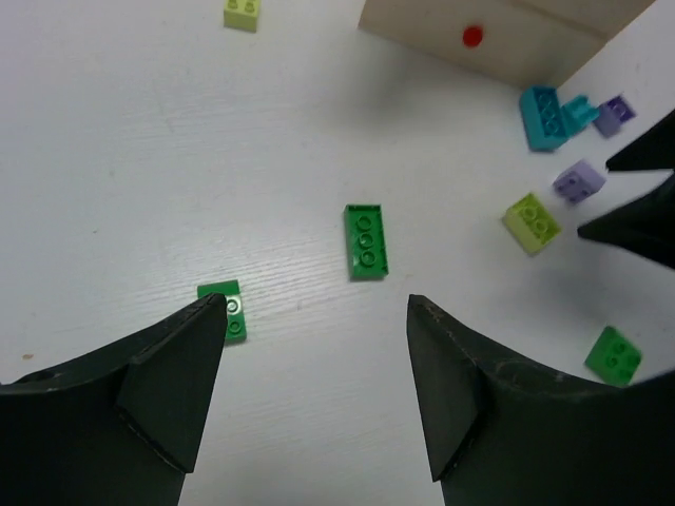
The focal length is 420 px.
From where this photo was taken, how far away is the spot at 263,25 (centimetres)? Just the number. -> 41.6
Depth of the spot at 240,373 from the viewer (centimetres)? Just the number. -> 31.8
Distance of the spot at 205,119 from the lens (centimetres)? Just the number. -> 37.3
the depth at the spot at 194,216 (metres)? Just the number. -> 0.346
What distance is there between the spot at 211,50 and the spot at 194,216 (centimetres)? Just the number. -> 17.3
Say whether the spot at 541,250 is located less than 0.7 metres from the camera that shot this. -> yes
